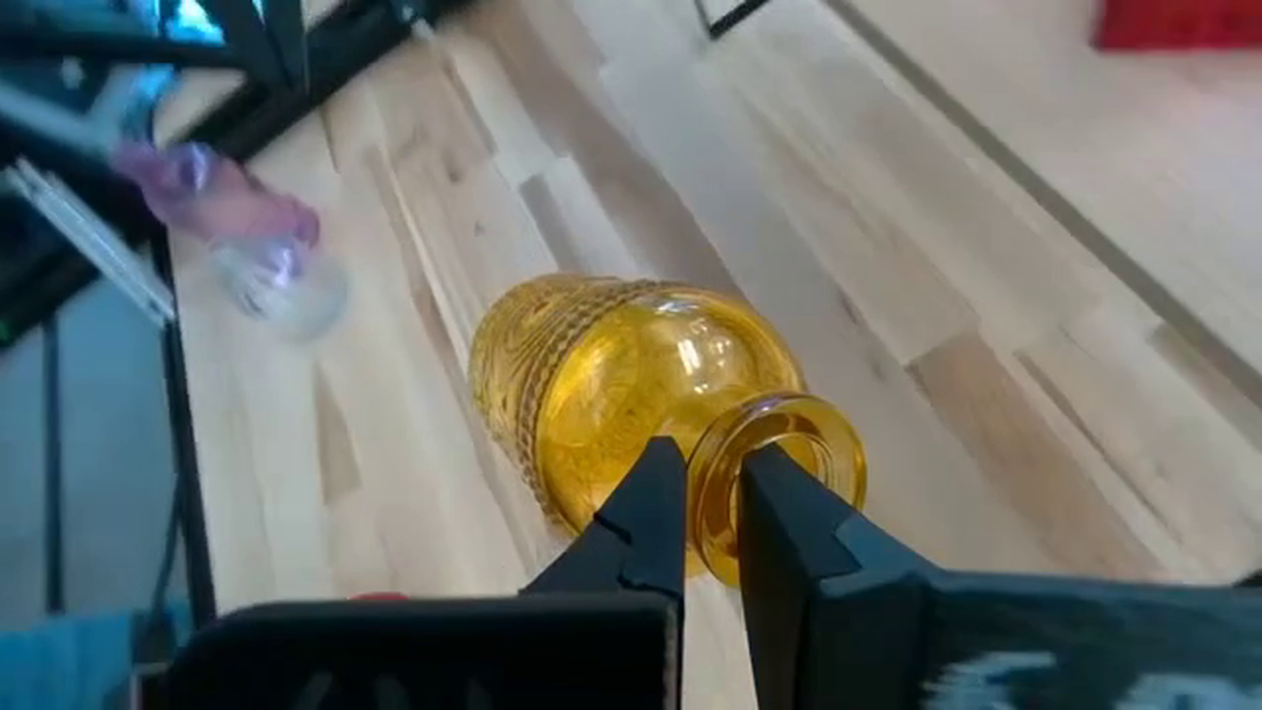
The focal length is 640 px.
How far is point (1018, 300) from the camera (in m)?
0.31
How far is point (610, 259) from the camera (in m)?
0.40
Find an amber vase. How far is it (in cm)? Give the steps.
Pixel: (616, 363)
Opposite edges: (538, 500), (776, 335)
Span in pixels = √((776 − 538)² + (500 − 335)²) = 290 px
True span ≈ 6.0 cm
Distance = focal length × true span ÷ span in pixels = 640 × 6.0 ÷ 290 = 13.2 cm
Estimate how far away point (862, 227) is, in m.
0.35
